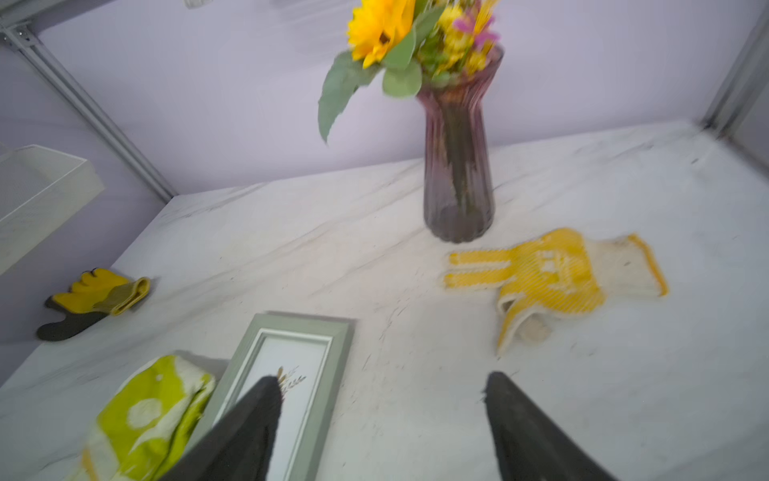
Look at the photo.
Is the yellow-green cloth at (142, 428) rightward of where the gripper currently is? no
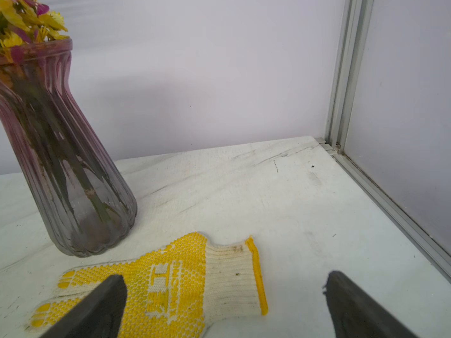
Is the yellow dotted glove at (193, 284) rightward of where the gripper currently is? no
